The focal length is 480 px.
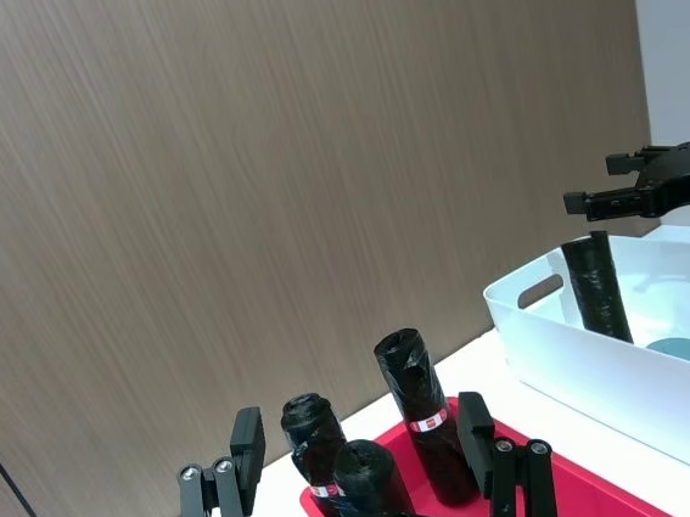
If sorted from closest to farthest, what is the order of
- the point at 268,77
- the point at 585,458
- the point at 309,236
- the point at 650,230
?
the point at 585,458
the point at 268,77
the point at 309,236
the point at 650,230

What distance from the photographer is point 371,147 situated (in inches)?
22.75

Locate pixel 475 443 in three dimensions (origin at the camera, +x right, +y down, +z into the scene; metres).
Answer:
(0.043, 0.062, 0.159)

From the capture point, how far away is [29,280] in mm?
440

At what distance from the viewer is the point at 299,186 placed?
1.788 feet

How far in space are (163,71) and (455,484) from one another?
47.3cm

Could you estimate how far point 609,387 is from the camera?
1.429 feet

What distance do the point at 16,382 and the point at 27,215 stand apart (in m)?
0.157

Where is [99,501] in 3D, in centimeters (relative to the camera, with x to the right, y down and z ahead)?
(-25.5, 25.2, 48.9)

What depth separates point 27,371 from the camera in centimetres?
44.7

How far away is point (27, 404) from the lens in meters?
0.450

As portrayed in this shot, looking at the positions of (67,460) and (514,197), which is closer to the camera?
(67,460)

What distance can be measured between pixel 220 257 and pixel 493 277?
39.0 centimetres

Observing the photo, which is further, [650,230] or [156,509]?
[650,230]

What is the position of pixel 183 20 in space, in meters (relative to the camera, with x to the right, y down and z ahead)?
(-0.160, -0.236, 0.469)

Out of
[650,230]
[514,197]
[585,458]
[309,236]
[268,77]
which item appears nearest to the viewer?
[585,458]

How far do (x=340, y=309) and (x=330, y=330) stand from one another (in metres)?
0.028

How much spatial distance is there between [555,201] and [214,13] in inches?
21.01

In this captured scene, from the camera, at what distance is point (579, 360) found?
0.450m

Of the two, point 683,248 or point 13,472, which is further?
point 683,248

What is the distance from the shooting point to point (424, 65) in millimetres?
592

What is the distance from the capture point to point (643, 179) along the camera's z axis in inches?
14.72

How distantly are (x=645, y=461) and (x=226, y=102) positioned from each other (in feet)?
1.722
